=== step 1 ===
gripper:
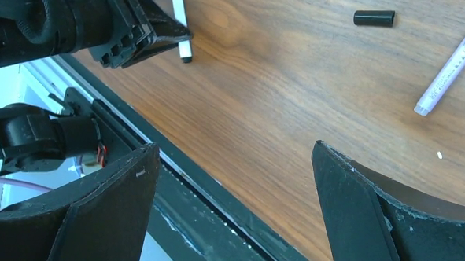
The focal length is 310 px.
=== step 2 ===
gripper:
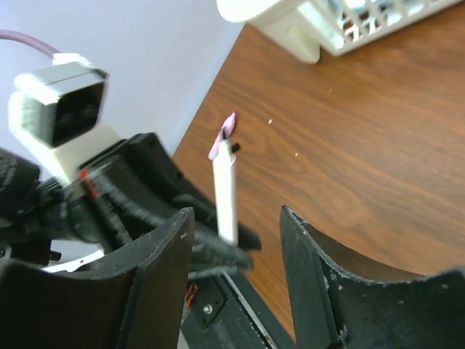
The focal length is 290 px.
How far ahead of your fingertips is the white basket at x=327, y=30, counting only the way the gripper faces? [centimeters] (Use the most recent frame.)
29.5
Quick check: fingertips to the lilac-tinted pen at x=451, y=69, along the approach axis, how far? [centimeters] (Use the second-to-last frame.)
8.7
